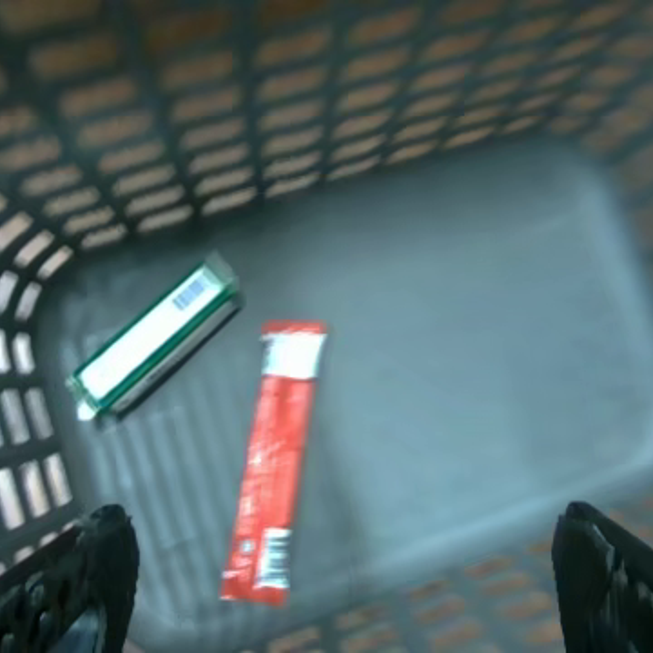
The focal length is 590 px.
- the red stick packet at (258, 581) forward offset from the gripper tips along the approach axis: 155 mm
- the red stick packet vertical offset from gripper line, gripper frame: Down by 191 mm
